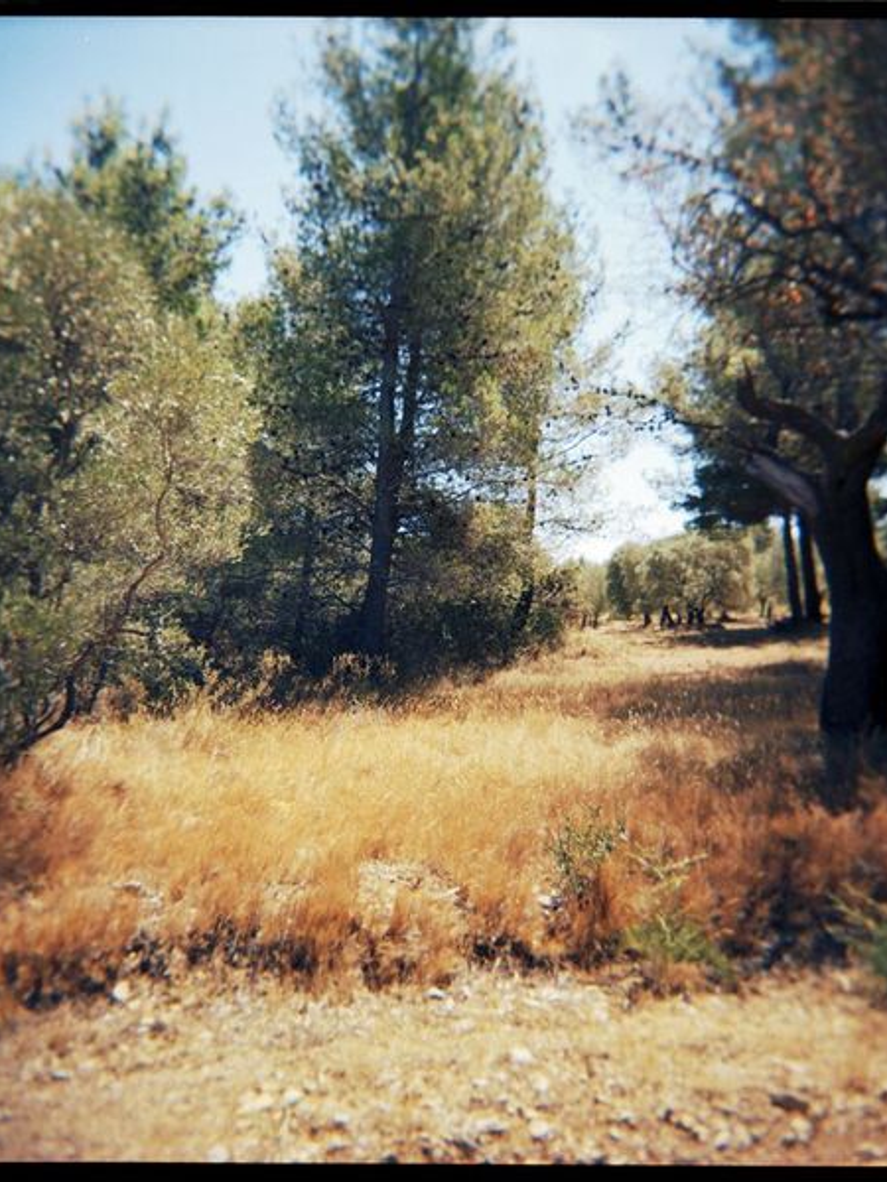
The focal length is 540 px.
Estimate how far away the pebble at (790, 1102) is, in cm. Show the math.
Edge pixels: (768, 1096), (811, 1106)
Real size ≈ 21.9 cm
Apparent size = √((811 − 768)² + (1106 − 1096)²) = 44 px
Distance from the camera = focal length × real size / apparent size = 540 × 21.9 / 44 = 268.8 cm
